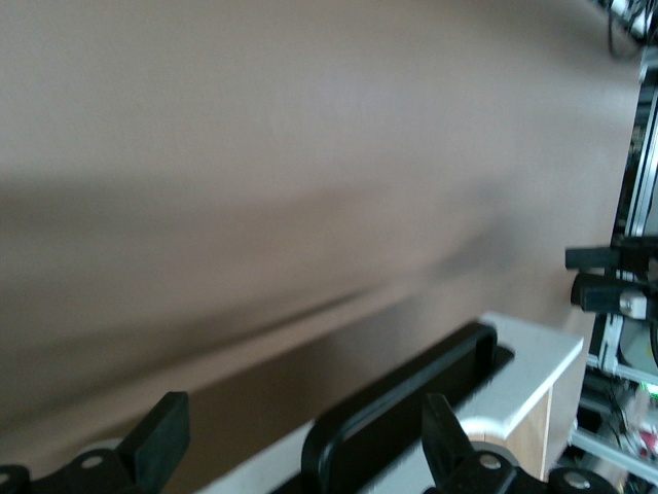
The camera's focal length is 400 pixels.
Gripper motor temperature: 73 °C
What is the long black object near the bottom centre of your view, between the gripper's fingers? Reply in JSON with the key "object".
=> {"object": "handle"}
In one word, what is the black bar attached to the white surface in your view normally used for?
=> Pulling
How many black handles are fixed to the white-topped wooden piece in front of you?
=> Just one
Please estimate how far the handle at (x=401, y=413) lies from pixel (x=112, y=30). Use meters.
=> 0.270 m.
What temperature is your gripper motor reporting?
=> The gripper motor is reporting 73 °C.
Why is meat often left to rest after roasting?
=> Resting lets the juices settle back through the meat, so less is lost when it is cut.
